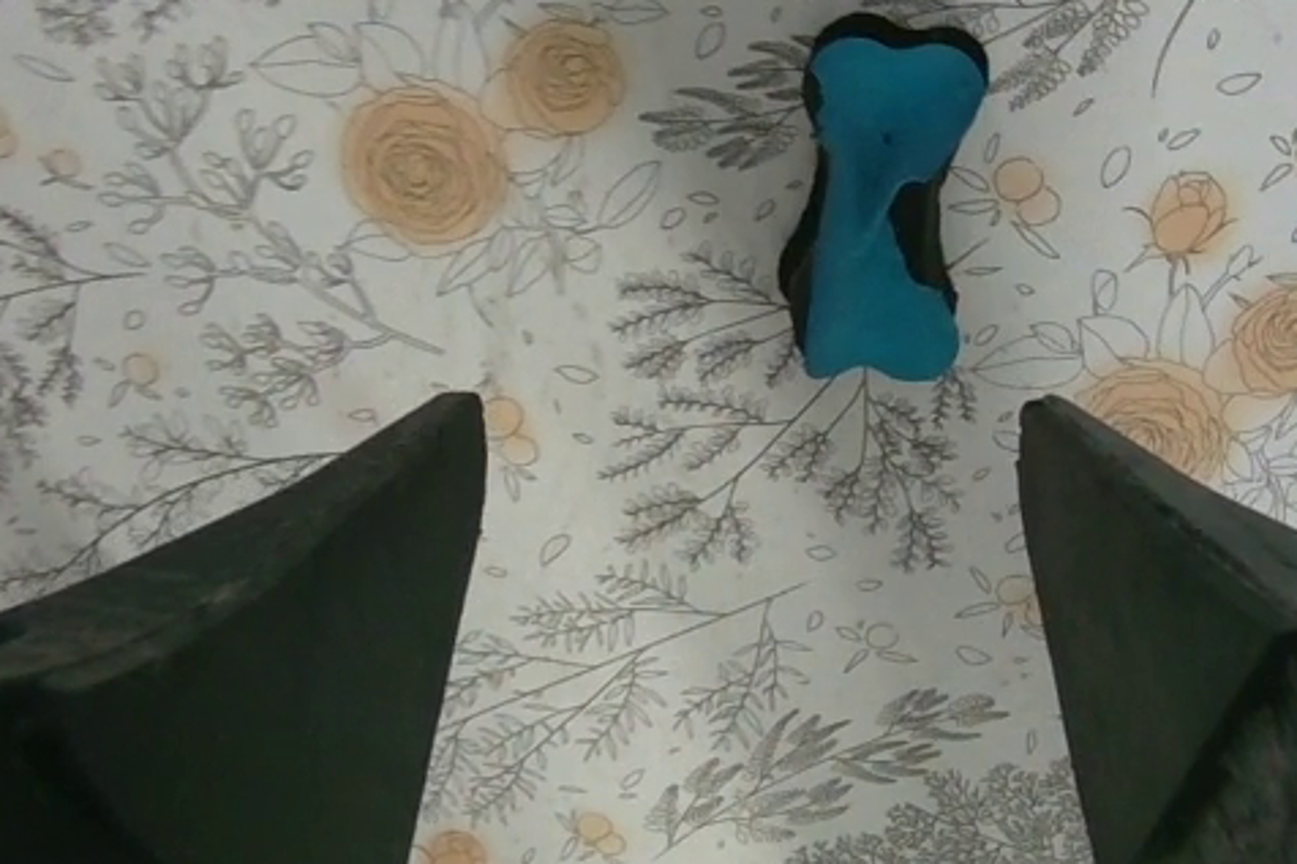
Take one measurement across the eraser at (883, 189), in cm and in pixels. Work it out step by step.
Actual size ~ 7.2 cm
Endpoints: (862, 369), (902, 28)
Size in the image = sqrt((902 - 862)**2 + (369 - 28)**2) = 343 px
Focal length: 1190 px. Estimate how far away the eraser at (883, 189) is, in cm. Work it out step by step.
Distance from the camera = focal length * actual size / size in the image = 1190 * 7.2 / 343 = 25.0 cm
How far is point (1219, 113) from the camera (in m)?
0.254
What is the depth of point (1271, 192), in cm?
25.9
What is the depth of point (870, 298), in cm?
24.9
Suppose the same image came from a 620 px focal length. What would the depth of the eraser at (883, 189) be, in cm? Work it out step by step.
Distance from the camera = focal length * actual size / size in the image = 620 * 7.2 / 343 = 13.0 cm
